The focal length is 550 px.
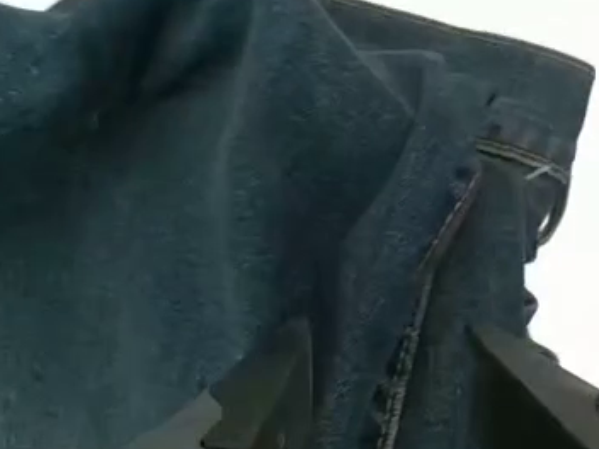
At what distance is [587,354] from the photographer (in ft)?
0.676

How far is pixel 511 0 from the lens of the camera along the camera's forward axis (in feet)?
0.738

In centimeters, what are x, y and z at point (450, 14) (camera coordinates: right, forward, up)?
(6.2, 22.9, 8.7)

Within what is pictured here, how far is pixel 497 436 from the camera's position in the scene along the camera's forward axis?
0.082 metres

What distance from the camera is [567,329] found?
0.684ft

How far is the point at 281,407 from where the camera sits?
71 millimetres

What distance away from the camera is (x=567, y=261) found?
0.211 metres

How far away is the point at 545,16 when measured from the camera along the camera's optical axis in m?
0.222

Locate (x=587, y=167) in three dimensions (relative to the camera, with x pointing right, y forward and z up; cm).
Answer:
(11.5, 21.3, 2.3)

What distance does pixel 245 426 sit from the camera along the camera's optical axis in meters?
0.064

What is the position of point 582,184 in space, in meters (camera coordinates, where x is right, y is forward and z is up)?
(0.113, 0.213, 0.016)

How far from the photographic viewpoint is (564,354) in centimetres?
20.8
